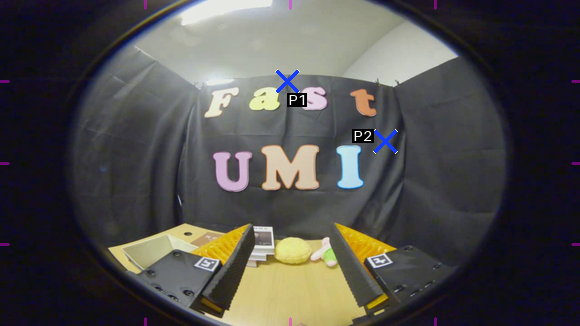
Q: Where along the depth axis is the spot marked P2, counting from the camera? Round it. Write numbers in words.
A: ninety-two centimetres
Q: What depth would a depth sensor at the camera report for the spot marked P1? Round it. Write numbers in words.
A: one hundred four centimetres
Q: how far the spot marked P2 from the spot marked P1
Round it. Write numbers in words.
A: ninety-five centimetres
